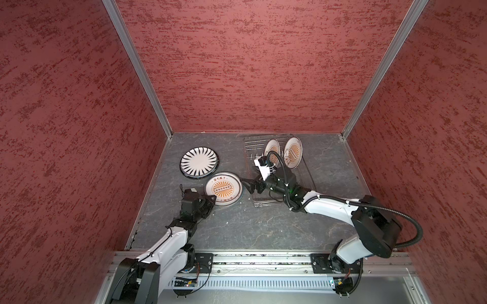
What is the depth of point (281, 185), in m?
0.66
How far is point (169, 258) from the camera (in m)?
0.53
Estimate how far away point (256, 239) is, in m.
0.82
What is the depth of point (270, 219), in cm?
87.6
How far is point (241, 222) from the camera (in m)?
0.86
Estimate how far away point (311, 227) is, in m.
0.86
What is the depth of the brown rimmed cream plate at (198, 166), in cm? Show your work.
Edges: (178, 166), (218, 166)
Real size ≈ 22.3 cm
Size in pixels = 218 − 178 = 40 px
Focal length ≈ 180 px
Depth = focal length × real size ÷ size in pixels = 180 × 22.3 ÷ 40 = 100.3 cm
